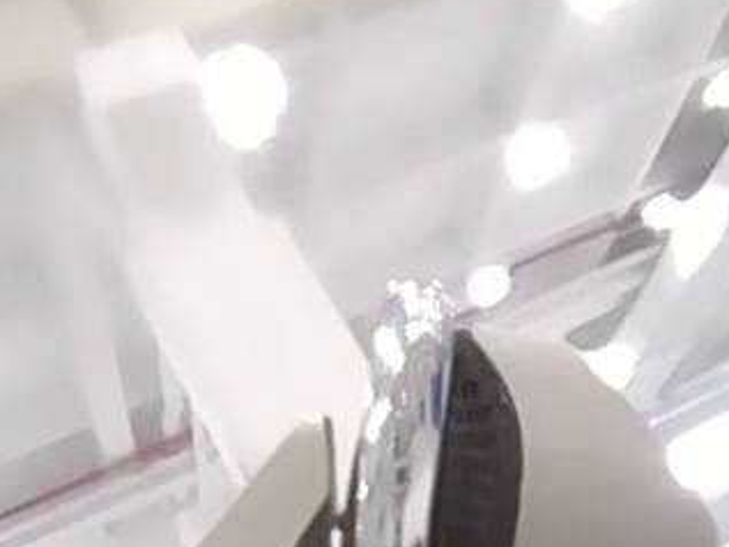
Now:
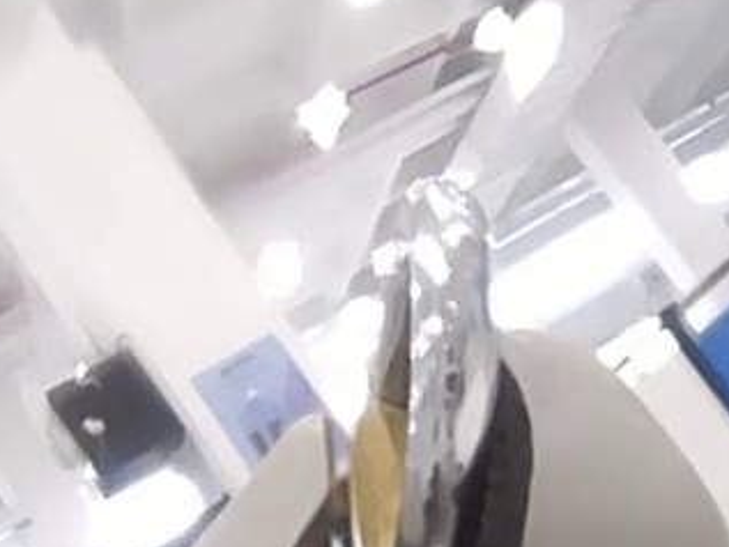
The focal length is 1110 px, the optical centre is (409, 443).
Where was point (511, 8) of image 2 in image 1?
[680, 192]
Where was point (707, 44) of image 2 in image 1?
out of view
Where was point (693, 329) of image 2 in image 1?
out of view
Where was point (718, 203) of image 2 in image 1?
out of view
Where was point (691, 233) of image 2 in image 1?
out of view
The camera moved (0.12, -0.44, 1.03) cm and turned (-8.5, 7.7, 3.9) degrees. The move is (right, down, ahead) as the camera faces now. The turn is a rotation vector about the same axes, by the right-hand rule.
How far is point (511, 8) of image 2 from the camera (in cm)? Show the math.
Same point in image 1: (680, 192)
Lens distortion: small
With the camera's turn undone = (680, 192) rotated by (8.5, -7.7, -3.9) degrees = (511, 6)
Shift in y = 6 - 8 = -2 px, too small to triangulate
Depth by eye ~ 626.3 cm
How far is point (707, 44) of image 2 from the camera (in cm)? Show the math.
Same point in image 1: out of view, so can't triangulate
Depth by eye ~ 716.7 cm
